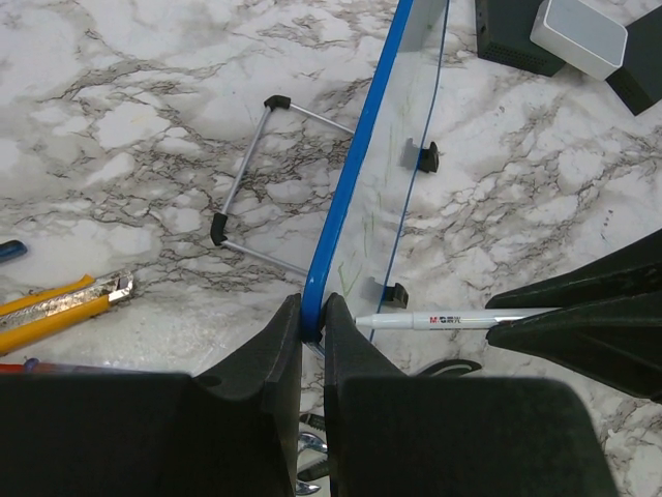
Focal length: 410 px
which farther the spot at pixel (384, 409) vs the spot at pixel (480, 270): The spot at pixel (480, 270).
shallower of the spot at pixel (512, 271) and the spot at pixel (56, 320): The spot at pixel (56, 320).
farther object (the spot at pixel (533, 179) | the spot at pixel (137, 34)): The spot at pixel (533, 179).
distance from the spot at pixel (480, 270) to the spot at pixel (56, 320): 13.8 inches.
est. distance the spot at pixel (607, 447) to the spot at pixel (384, 409): 17.6 inches.
